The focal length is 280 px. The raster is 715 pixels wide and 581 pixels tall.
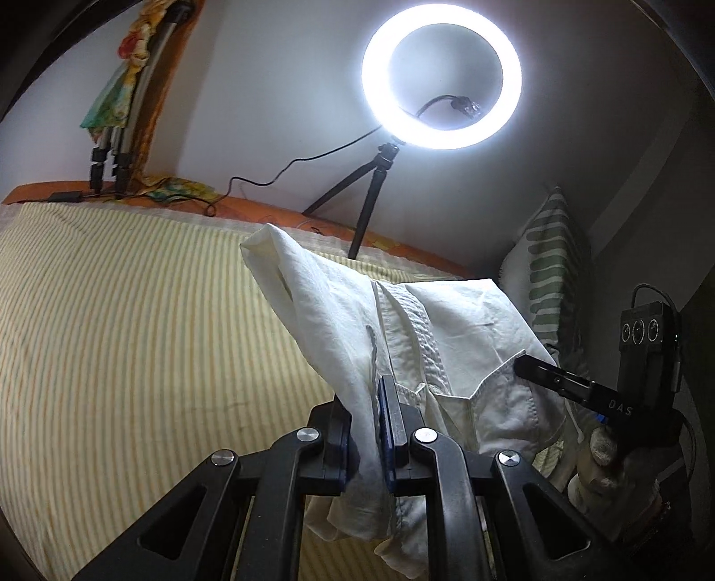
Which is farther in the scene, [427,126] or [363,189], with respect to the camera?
[363,189]

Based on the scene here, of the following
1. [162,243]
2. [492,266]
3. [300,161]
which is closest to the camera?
[162,243]

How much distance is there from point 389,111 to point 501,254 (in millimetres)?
634

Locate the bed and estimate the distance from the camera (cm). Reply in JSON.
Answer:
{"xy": [134, 322], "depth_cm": 18.2}

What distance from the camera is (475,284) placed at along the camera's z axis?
0.861 ft

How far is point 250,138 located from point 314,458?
43.8 centimetres

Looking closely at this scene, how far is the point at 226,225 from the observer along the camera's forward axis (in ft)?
1.133

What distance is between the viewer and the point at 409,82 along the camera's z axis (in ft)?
1.013

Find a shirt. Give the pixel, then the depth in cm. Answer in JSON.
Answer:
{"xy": [452, 340], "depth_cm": 19.4}

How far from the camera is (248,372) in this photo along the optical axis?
22.0 cm

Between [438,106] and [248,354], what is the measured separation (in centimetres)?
44.8

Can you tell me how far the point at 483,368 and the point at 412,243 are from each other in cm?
51.0

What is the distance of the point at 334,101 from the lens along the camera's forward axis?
33.3 cm

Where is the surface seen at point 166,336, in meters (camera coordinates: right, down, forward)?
(-0.171, 0.026, 0.196)

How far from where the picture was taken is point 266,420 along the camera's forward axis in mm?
201

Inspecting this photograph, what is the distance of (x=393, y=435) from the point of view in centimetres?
7.6

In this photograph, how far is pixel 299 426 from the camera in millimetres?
212

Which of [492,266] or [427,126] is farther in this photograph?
[492,266]

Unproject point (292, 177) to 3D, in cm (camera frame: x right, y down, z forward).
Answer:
(-11.6, -22.2, 42.3)
